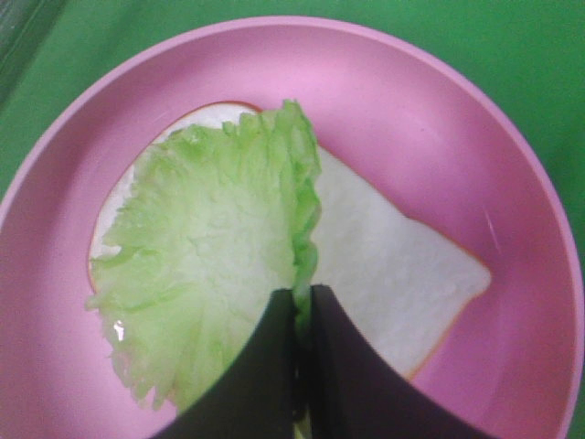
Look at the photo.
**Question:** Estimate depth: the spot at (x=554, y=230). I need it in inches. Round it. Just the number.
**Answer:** 6

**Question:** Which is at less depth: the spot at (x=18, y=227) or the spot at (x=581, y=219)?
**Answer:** spot at (x=18, y=227)

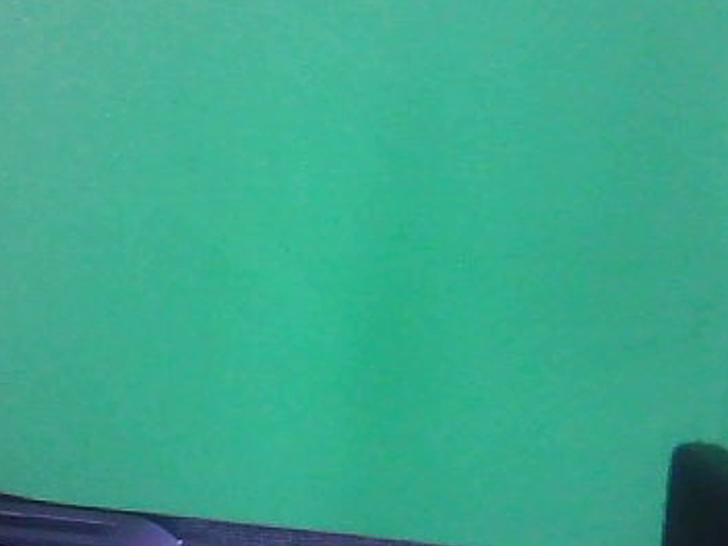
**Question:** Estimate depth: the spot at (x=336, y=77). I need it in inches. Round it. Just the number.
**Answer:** 14

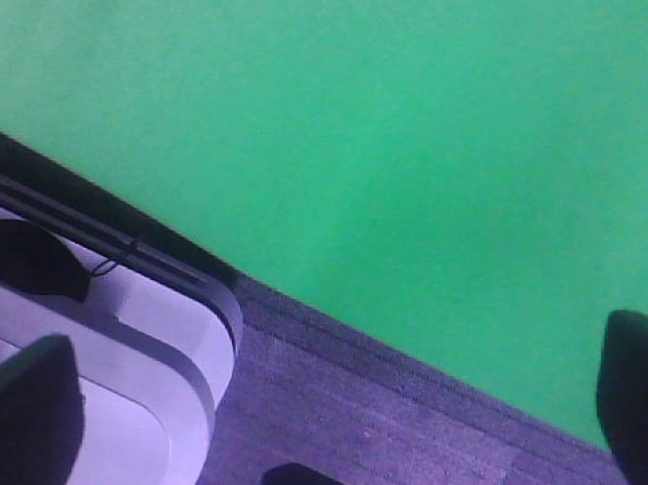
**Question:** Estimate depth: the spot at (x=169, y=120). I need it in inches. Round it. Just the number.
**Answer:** 12

